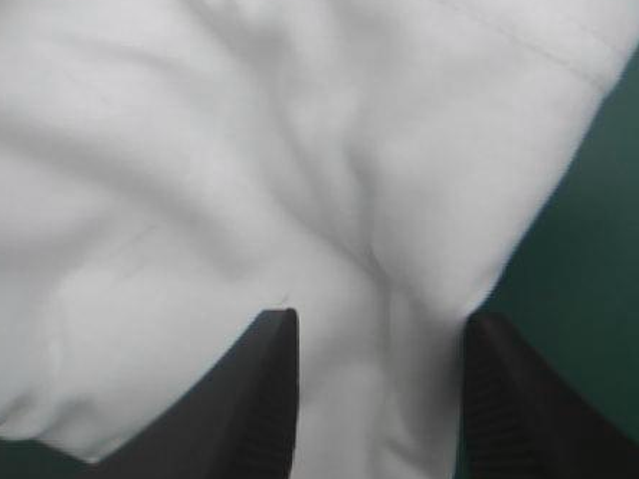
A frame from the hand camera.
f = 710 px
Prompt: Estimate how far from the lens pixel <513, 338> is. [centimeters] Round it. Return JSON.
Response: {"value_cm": 11}

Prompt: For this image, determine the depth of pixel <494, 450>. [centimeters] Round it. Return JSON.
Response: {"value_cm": 10}

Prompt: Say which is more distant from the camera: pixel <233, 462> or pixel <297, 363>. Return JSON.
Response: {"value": "pixel <297, 363>"}

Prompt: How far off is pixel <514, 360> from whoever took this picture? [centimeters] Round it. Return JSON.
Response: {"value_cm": 10}

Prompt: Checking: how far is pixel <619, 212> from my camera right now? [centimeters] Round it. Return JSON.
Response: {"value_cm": 17}

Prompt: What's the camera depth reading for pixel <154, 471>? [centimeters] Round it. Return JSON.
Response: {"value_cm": 8}

